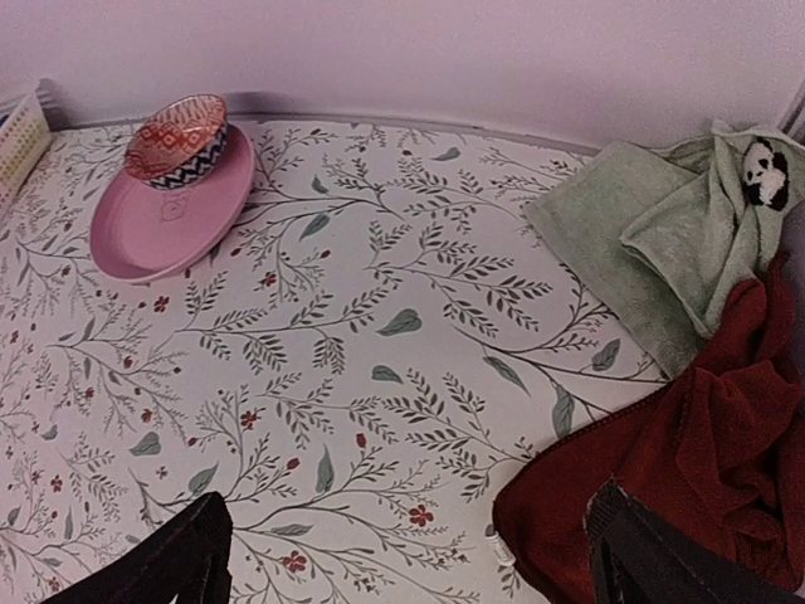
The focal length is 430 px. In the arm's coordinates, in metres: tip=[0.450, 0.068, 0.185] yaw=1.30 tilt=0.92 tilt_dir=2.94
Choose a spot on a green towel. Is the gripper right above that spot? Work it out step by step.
Green towel: pixel (660, 229)
Where the gripper would land: (439, 508)
Offset right in the image ≈ 0.191 m
Offset up in the image ≈ 0.185 m
Image right, in the arm's axes = (cos(yaw), sin(yaw)) = (cos(1.30), sin(1.30)) = (0.267, 0.964)
Image up, in the arm's axes = (-sin(yaw), cos(yaw)) = (-0.964, 0.267)
Move = offset right × image right + offset up × image up = 0.191 × (0.267, 0.964) + 0.185 × (-0.964, 0.267) = (-0.127, 0.234) m
Goal = tip + move = (0.450, 0.068) + (-0.127, 0.234) = (0.323, 0.302) m
Length of the move = √((-0.127)² + 0.234²) = 0.266 m
Lined up (within 0.02 m)? 0.266 ≥ 0.02, so no
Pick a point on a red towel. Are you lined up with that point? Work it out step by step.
Red towel: pixel (708, 449)
Where the gripper would land: (439, 508)
Offset right in the image ≈ 0.157 m
Offset up in the image ≈ 0.011 m
Image right, in the arm's axes = (cos(yaw), sin(yaw)) = (cos(1.30), sin(1.30)) = (0.267, 0.964)
Image up, in the arm's axes = (-sin(yaw), cos(yaw)) = (-0.964, 0.267)
Move = offset right × image right + offset up × image up = 0.157 × (0.267, 0.964) + 0.011 × (-0.964, 0.267) = (0.031, 0.154) m
Goal = tip + move = (0.450, 0.068) + (0.031, 0.154) = (0.481, 0.222) m
Length of the move = √(0.031² + 0.154²) = 0.157 m
Lined up (within 0.02 m)? 0.157 ≥ 0.02, so no
